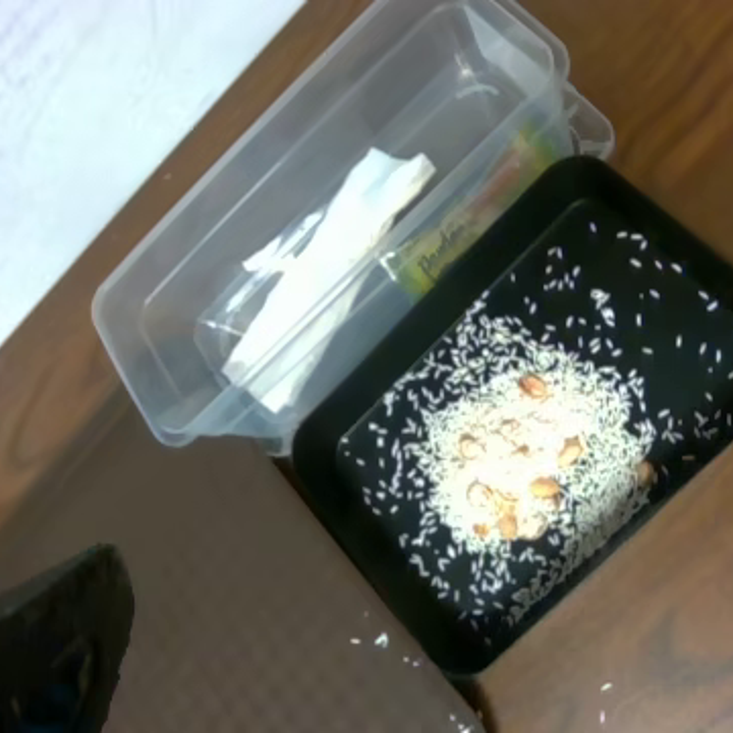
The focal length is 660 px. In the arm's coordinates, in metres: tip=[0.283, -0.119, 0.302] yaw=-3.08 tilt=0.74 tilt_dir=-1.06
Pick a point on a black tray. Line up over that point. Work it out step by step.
Black tray: at (709, 314)
Where the gripper would land: (649, 542)
Offset right in the picture ~ 0.042 m
Offset up in the picture ~ 0.131 m
Picture right, in the arm's axes = (cos(yaw), sin(yaw)) = (cos(-3.08), sin(-3.08)) = (-0.998, -0.062)
Picture up, in the arm's axes = (-sin(yaw), cos(yaw)) = (0.062, -0.998)
Move = offset right * picture right + offset up * picture up = 0.042 * (-0.998, -0.062) + 0.131 * (0.062, -0.998) = (-0.034, -0.133) m
New position = tip + move = (0.283, -0.119) + (-0.034, -0.133) = (0.249, -0.252) m
Distance to move = sqrt((-0.034)**2 + (-0.133)**2) = 0.137 m
Already lined up (within 0.02 m)? 0.137 >= 0.02, so no
